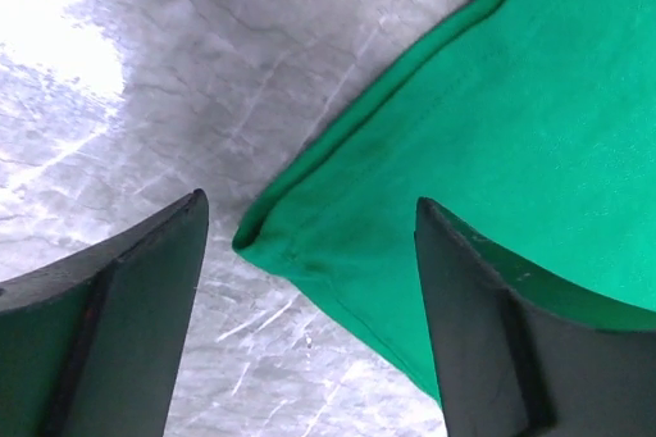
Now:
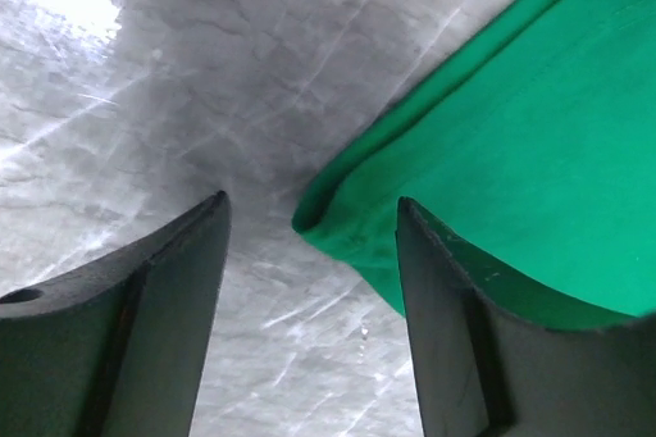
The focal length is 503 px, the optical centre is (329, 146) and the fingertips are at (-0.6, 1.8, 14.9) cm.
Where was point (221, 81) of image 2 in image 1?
[166, 131]
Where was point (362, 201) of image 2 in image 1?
[291, 223]
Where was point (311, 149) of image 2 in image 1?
[245, 182]
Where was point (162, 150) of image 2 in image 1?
[121, 189]
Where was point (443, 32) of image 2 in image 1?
[344, 84]
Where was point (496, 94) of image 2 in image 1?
[393, 130]
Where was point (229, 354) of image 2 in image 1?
[190, 366]
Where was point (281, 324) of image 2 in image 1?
[233, 336]
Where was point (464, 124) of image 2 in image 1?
[371, 156]
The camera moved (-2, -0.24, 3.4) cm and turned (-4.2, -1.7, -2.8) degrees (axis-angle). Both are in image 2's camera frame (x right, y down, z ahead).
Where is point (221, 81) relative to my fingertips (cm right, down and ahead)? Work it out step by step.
Match in image 1: (166, 131)
Lens distortion: small
Without the rotation = (166, 131) rotated by (4.2, 1.7, 2.8) degrees = (183, 87)
Shift in x = 183 - 221 = -38 px
Pixels from centre = 183 - 329 = -146 px
Depth = (focal length × move right - pixels from centre × move ahead) / shift = (503 × (-2) - (-146) × 3.4) / (-38) = (-1006 - (-496.4)) / (-38) = -509.6 / (-38) = 13.4 cm
Right of the camera = (x - centre x) × depth / focal length = (221 - 329) × 13.4 / 503 = -2.9 cm
Down from the camera = (y - centre y) × depth / focal length = (81 - 146) × 13.4 / 503 = -1.7 cm
Offset = (right, down, depth) - fingertips = (-2.9, -1.7, 13.4) - (-0.6, 1.8, 14.9) = (-2.3, -3.5, -1.5) cm
Would closing now pinch that exact spot? no
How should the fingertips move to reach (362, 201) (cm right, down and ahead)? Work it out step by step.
Match in image 1: (291, 223)
Lens distortion: small
Without the rotation = (291, 223) rotated by (4.2, 1.7, 2.8) degrees = (303, 184)
Shift in x = 303 - 362 = -59 px
Pixels from centre = 303 - 329 = -26 px
Depth = (focal length × move right - pixels from centre × move ahead) / shift = (503 × (-2) - (-26) × 3.4) / (-59) = (-1006 - (-88.4)) / (-59) = -917.6 / (-59) = 15.6 cm
Right of the camera = (x - centre x) × depth / focal length = (362 - 329) × 15.6 / 503 = 1.0 cm
Down from the camera = (y - centre y) × depth / focal length = (201 - 146) × 15.6 / 503 = 1.7 cm
Offset = (right, down, depth) - fingertips = (1.0, 1.7, 15.6) - (-0.6, 1.8, 14.9) = (1.6, -0.1, 0.7) cm
Would closing now pinch that exact spot? maybe
